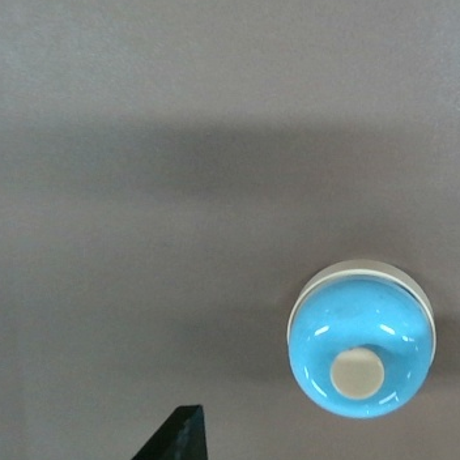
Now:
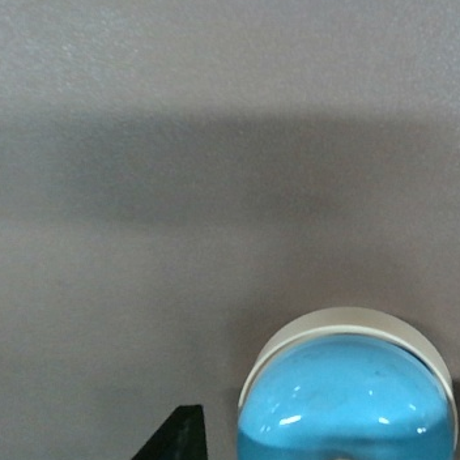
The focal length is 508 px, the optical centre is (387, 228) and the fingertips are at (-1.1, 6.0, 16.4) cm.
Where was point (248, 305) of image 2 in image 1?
[292, 258]
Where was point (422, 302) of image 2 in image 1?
[411, 256]
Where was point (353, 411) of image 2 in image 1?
[366, 320]
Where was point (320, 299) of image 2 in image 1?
[342, 254]
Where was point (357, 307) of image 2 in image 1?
[367, 259]
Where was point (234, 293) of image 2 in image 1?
[283, 250]
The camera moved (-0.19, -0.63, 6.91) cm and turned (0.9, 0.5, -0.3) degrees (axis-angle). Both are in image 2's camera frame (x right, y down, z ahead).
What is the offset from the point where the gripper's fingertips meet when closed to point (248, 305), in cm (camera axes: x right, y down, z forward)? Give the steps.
Same point in image 1: (292, 258)
Lens distortion: small
With the camera's turn undone = (292, 258) rotated by (-0.9, -0.5, 0.3) degrees = (287, 266)
Disparity in x = 287 - 248 = 39 px
Pixels from centre = 287 - 387 = -100 px
Depth = (focal length * move right - pixels from centre * move ahead) / disparity = (508 * (-0.19) - (-100) * 6.91) / 39 = (-96.52 - (-691)) / 39 = 594.48 / 39 = 15.2 cm
Right of the camera = (x - centre x) * depth / focal length = (248 - 387) * 15.2 / 508 = -4.2 cm
Down from the camera = (y - centre y) * depth / focal length = (305 - 228) * 15.2 / 508 = 2.3 cm
From the fingertips = (right, down, depth) - fingertips = (-4.2, 2.3, 15.2) - (-1.1, 6.0, 16.4) = (-3.1, -3.7, -1.2) cm
If I closed now, would that point be between the fingertips? no
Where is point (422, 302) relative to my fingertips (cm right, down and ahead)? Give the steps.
Same point in image 1: (411, 256)
Lens distortion: small
With the camera's turn undone = (411, 256) rotated by (-0.9, -0.5, 0.3) degrees = (406, 264)
Disparity in y = 264 - 302 = -38 px
Pixels from centre = 264 - 228 = 36 px
Depth = (focal length * move down - pixels from centre * move ahead) / disparity = (508 * (-0.63) - 36 * 6.91) / (-38) = (-320.04 - 248.76) / (-38) = -568.8 / (-38) = 15.0 cm
Right of the camera = (x - centre x) * depth / focal length = (422 - 387) * 15.0 / 508 = 1.0 cm
Down from the camera = (y - centre y) * depth / focal length = (302 - 228) * 15.0 / 508 = 2.2 cm
From the fingertips = (right, down, depth) - fingertips = (1.0, 2.2, 15.0) - (-1.1, 6.0, 16.4) = (2.1, -3.8, -1.4) cm
If I closed now, would that point be between the fingertips? no
